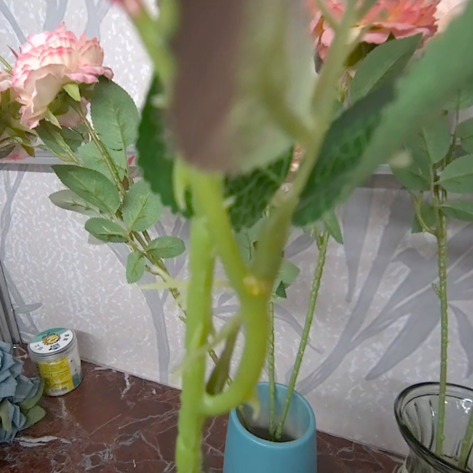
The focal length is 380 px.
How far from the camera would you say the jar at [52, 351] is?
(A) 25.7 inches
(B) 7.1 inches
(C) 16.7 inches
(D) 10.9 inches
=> A
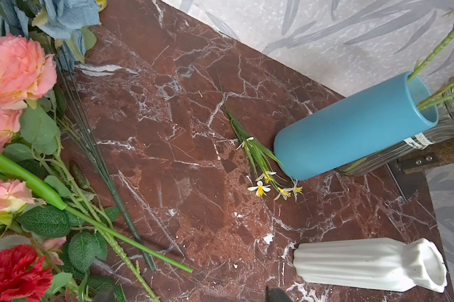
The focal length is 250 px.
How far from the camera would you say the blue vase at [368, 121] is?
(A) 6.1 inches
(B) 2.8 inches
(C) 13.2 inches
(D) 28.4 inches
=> C
